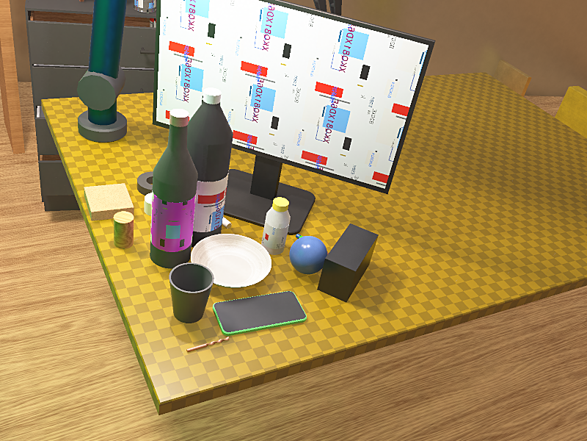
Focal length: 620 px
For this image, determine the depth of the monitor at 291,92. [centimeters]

120.1 cm

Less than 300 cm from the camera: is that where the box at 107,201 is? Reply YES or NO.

YES

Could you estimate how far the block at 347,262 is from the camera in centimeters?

112.5 cm

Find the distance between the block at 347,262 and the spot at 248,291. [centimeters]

18.8 cm

